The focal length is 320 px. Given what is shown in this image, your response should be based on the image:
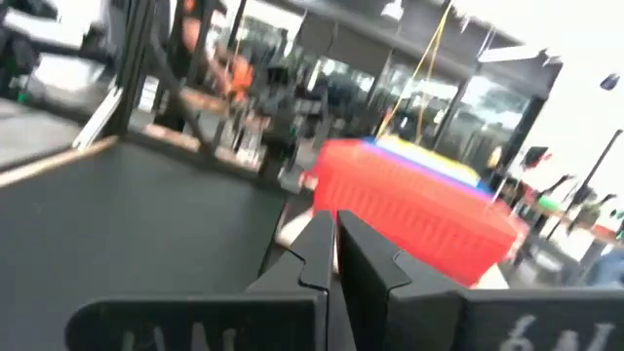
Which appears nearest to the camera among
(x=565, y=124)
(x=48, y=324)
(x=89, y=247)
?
(x=48, y=324)

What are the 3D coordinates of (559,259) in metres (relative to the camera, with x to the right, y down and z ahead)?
(2.521, 0.854, 3.166)

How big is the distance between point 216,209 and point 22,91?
0.614 metres

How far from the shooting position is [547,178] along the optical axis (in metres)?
3.693

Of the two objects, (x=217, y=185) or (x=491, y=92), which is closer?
(x=217, y=185)

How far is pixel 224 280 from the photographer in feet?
1.314

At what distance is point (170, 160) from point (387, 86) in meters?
3.515

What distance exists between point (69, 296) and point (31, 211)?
168mm

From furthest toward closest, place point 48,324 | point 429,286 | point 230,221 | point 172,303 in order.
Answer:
point 230,221
point 48,324
point 429,286
point 172,303

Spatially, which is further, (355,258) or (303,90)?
(303,90)

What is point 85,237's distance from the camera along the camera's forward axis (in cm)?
38.4

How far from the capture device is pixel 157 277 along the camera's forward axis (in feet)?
1.194

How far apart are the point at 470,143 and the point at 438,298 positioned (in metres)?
4.616

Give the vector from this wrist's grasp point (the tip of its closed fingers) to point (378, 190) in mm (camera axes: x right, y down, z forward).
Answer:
(42, -7, 133)

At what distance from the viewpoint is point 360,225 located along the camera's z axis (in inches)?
3.59

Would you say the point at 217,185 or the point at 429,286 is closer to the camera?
the point at 429,286

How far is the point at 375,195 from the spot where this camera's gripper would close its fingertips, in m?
0.140

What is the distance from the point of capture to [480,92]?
3952 millimetres

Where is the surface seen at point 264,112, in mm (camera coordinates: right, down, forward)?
(-79, -111, 565)

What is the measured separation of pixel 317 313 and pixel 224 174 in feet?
2.488

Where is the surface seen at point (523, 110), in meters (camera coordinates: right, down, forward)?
(2.736, -0.826, 4.026)

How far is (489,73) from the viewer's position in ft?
12.770

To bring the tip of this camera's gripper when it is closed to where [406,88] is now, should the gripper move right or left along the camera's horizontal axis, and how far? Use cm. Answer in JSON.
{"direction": "right", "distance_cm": 116.8}

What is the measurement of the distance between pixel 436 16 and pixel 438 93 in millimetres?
880

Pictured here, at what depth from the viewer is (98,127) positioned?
660mm

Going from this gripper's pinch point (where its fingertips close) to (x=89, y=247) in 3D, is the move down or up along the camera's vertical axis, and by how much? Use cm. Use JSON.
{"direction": "down", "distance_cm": 6.6}

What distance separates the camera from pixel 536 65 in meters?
3.876
